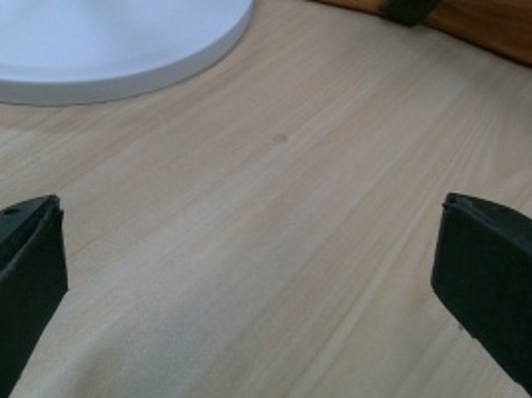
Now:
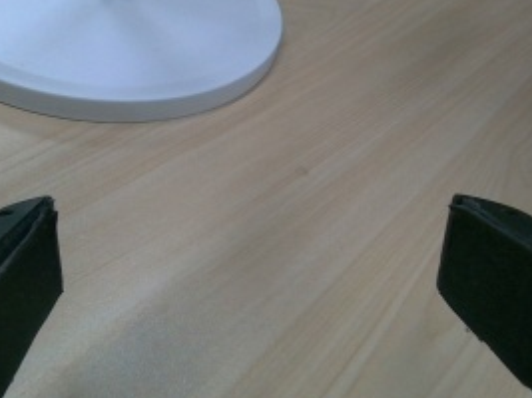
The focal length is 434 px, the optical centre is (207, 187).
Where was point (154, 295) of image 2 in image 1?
[126, 281]
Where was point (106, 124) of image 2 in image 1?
[72, 107]
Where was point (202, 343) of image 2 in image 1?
[177, 326]
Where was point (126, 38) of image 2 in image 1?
[88, 14]
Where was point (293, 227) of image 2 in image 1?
[272, 198]
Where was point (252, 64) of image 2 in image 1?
[223, 29]
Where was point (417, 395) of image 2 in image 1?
[406, 362]
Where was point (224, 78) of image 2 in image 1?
[193, 47]
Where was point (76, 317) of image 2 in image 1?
hidden
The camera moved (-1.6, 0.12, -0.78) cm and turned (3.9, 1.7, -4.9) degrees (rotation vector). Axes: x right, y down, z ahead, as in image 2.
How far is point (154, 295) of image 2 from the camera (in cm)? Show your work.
In image 1: (126, 281)
Lens distortion: small
Corrected for the turn = (126, 281) rotated by (-3.9, -1.7, 4.9) degrees = (102, 305)
Parallax in x = 102 - 154 = -52 px
Pixels from centre = 102 - 207 = -105 px
Depth = (focal length × move right - pixels from centre × move ahead) / parallax = (434 × (-1.6) - (-105) × (-0.78)) / (-52) = (-694.4 - 81.9) / (-52) = -776.3 / (-52) = 14.9 cm
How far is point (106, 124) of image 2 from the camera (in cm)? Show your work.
In image 1: (72, 107)
Lens distortion: small
Corrected for the turn = (72, 107) rotated by (-3.9, -1.7, 4.9) degrees = (65, 125)
Parallax in x = 65 - 106 = -41 px
Pixels from centre = 65 - 207 = -142 px
Depth = (focal length × move right - pixels from centre × move ahead) / parallax = (434 × (-1.6) - (-142) × (-0.78)) / (-41) = (-694.4 - 110.76) / (-41) = -805.16 / (-41) = 19.6 cm
